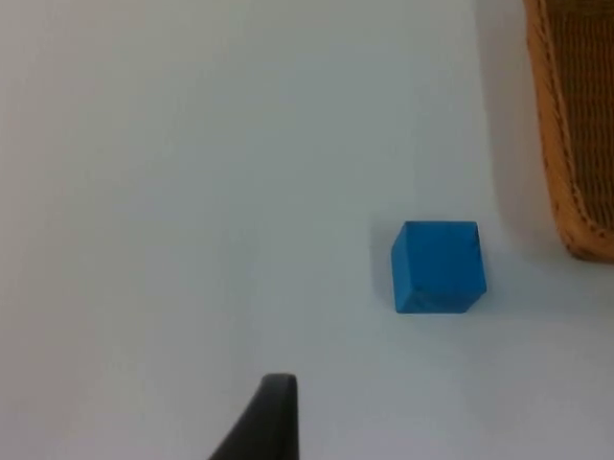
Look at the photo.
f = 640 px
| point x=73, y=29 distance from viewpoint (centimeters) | 53.1 |
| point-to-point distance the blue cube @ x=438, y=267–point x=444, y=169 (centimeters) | 11.8 |
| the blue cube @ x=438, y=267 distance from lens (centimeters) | 40.8 |
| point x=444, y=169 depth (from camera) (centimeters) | 50.0 |
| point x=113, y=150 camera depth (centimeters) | 48.4 |
